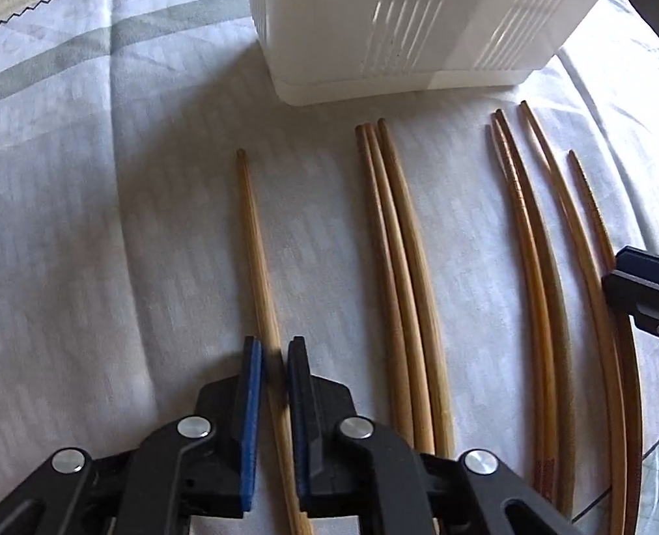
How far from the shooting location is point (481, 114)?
0.163 meters

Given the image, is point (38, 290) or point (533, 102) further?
point (533, 102)

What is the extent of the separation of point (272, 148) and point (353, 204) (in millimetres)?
37

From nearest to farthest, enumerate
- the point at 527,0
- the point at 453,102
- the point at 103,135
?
the point at 527,0
the point at 103,135
the point at 453,102

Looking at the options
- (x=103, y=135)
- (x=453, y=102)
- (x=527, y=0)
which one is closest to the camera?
(x=527, y=0)

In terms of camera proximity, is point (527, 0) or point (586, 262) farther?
point (586, 262)

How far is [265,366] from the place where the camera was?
0.125m

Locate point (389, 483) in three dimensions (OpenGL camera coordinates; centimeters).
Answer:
(1.2, -4.0, -6.6)

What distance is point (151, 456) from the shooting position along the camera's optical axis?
0.066m

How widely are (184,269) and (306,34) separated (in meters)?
0.087

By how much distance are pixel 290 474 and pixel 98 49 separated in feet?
0.650

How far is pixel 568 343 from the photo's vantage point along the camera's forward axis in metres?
0.144

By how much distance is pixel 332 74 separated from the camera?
13.3 centimetres

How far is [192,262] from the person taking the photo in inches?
5.14

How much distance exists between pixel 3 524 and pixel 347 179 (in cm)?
14.4

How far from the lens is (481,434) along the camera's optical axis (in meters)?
0.131

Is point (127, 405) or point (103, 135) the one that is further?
point (103, 135)

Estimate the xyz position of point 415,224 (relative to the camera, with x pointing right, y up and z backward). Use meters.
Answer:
(0.032, 0.015, -0.143)

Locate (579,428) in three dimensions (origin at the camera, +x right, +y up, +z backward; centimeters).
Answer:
(11.0, -6.8, -13.8)

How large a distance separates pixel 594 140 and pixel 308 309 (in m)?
0.176

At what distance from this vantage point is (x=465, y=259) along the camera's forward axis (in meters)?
0.145

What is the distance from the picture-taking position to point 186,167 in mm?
138

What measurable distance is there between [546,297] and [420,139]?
0.083 m
